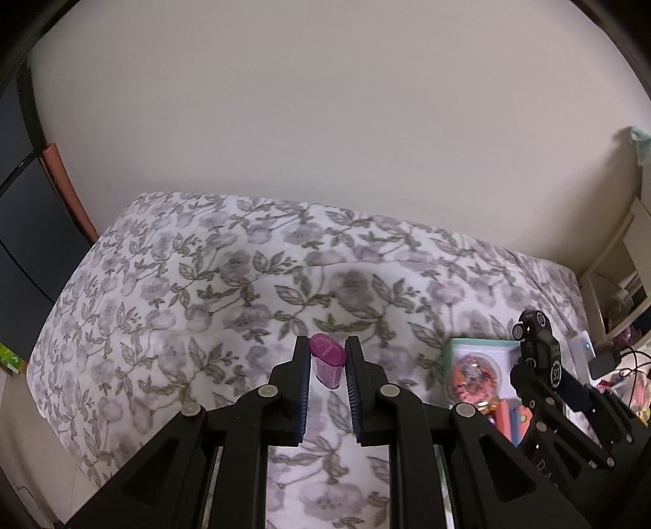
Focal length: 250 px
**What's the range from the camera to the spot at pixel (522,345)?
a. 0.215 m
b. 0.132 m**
b.

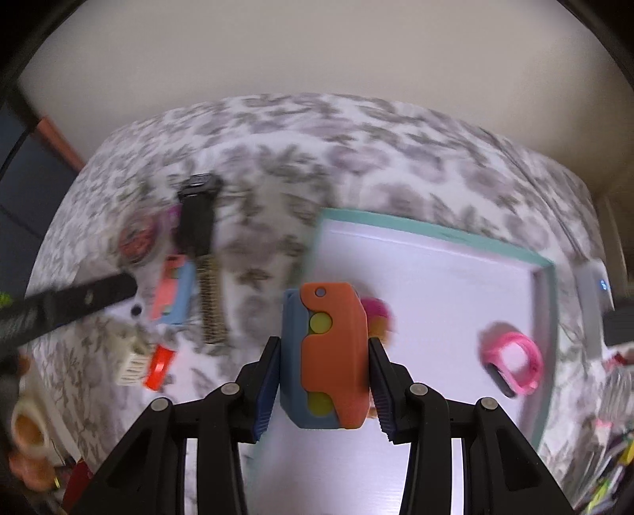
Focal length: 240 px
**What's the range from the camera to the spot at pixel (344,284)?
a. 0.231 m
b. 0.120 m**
b.

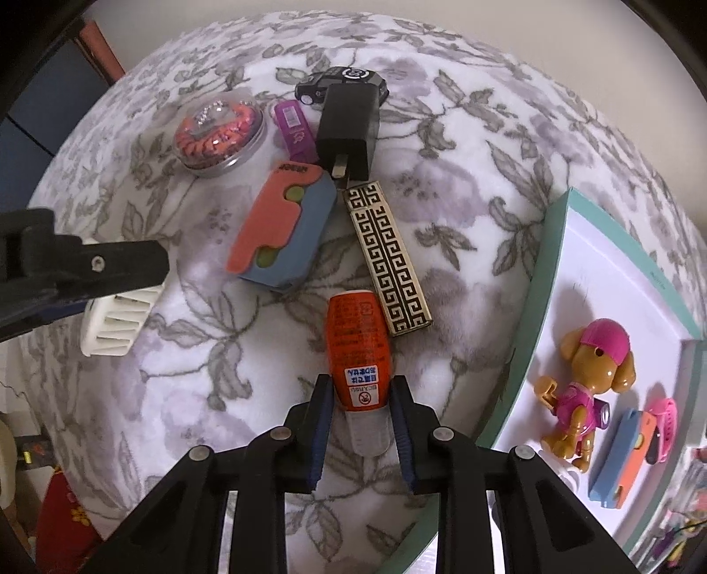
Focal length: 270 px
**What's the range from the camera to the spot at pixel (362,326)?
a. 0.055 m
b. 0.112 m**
b.

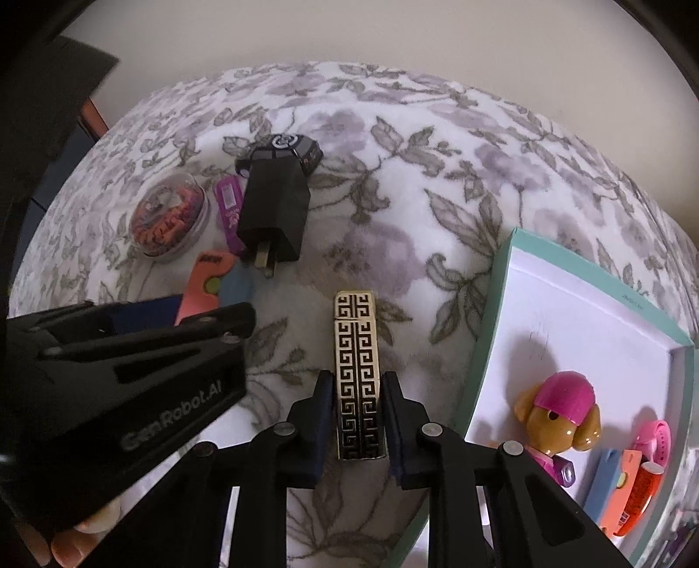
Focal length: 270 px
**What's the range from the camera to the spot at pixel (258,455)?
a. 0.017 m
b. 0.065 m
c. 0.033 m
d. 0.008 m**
b.

